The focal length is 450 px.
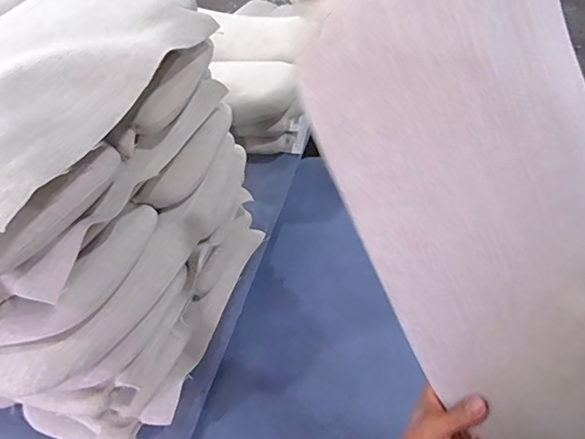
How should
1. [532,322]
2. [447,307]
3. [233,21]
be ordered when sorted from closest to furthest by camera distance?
[532,322] → [447,307] → [233,21]

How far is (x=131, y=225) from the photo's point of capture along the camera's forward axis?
0.569 meters

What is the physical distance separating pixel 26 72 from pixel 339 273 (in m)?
0.586

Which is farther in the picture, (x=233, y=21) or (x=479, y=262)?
(x=233, y=21)

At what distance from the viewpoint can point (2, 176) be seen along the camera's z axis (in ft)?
1.198

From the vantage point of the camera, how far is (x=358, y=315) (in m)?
0.801

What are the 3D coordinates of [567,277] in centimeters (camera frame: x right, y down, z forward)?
(21.3, 4.5, 33.3)

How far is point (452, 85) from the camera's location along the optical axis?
32.3cm

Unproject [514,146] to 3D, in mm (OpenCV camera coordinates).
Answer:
(166, -55, 322)

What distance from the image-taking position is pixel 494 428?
418 millimetres

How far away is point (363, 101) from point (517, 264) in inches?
7.19

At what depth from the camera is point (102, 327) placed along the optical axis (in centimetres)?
52.8

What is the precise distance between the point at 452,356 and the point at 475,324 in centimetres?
4.7

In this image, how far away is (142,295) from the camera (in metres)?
0.574

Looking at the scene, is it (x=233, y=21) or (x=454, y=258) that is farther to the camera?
(x=233, y=21)

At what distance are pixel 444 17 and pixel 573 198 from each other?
0.165 metres

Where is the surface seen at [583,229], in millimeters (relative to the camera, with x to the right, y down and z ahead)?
(220, 8, 323)

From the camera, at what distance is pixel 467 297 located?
38.4cm

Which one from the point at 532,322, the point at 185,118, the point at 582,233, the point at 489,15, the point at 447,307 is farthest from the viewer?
the point at 185,118

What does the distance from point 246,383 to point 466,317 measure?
18.84 inches

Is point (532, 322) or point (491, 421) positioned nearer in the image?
point (532, 322)

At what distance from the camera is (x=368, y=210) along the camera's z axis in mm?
419

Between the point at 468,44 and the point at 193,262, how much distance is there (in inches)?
19.80
